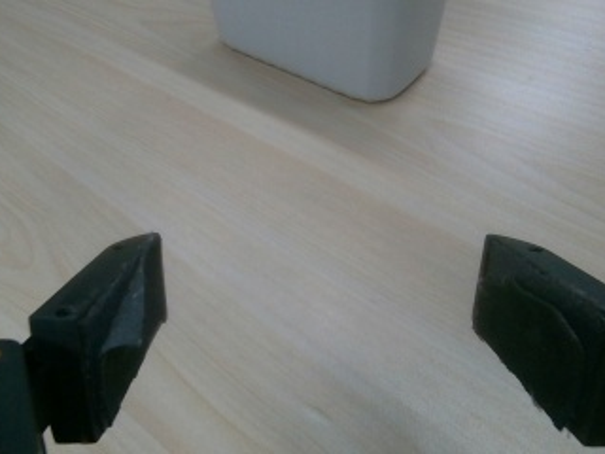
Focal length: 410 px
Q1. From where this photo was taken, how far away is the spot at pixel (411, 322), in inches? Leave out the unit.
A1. 6.4

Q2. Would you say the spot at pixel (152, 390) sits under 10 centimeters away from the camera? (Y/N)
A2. N.

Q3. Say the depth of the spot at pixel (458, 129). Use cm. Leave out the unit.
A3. 22.5

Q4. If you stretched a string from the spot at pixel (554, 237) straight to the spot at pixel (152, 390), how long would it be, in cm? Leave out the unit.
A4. 17.8

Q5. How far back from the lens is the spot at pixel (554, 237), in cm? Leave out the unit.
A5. 18.3

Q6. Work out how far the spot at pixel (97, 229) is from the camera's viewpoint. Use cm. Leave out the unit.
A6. 19.7

